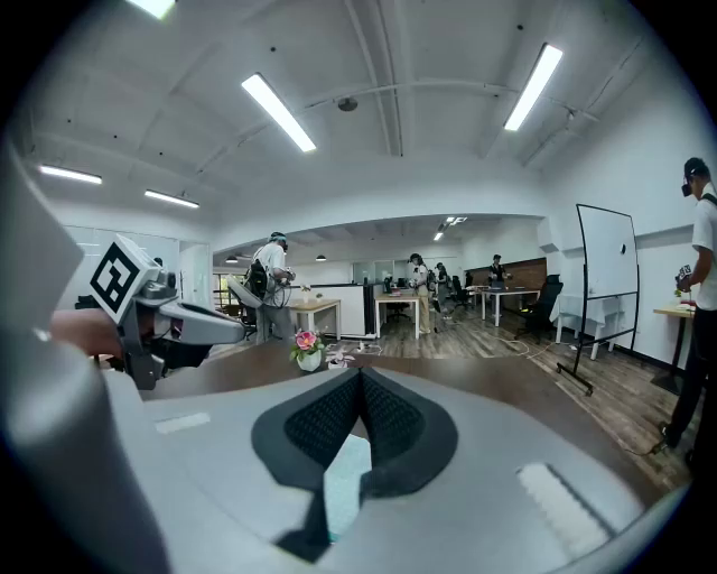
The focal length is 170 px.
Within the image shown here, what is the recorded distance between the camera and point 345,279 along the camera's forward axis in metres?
4.894

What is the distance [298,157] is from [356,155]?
113.3 centimetres

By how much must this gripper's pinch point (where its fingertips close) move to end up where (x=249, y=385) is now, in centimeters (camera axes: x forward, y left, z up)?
(32.0, 34.4, -26.1)

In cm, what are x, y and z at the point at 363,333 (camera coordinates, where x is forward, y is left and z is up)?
(287.0, -3.5, -85.0)

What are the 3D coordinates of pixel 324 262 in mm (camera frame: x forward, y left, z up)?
(5015, 1124, 658)

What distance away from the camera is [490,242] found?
164.79 inches

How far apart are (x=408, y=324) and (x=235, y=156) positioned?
5094mm

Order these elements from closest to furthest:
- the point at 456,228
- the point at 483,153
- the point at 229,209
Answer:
the point at 483,153 < the point at 229,209 < the point at 456,228

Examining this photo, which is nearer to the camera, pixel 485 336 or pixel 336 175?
pixel 485 336

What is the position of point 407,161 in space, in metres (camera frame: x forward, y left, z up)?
(2.587, -0.817, 2.195)

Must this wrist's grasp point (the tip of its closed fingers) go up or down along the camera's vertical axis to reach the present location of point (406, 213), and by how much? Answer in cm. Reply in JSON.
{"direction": "up", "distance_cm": 123.8}

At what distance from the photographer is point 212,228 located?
3859 millimetres

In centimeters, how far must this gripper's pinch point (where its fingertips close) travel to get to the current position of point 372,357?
59.4

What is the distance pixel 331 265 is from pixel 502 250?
15.785 feet

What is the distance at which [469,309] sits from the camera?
4.672 meters

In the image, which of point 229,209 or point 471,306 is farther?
point 471,306

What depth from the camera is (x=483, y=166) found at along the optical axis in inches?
88.27

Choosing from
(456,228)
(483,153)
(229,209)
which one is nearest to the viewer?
(483,153)

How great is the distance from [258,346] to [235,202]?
15.550ft

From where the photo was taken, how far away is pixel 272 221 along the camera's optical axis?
3315mm

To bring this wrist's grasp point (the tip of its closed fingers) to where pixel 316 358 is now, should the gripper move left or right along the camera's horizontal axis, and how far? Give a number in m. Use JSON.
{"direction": "left", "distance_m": 0.151}

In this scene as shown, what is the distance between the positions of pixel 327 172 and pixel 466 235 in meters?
4.466

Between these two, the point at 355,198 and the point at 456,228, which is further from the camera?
the point at 456,228

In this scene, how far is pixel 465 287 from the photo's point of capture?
4.939 meters

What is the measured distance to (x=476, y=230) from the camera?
4.670m

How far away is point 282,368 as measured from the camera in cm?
55.6

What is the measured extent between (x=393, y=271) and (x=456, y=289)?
7.047 ft
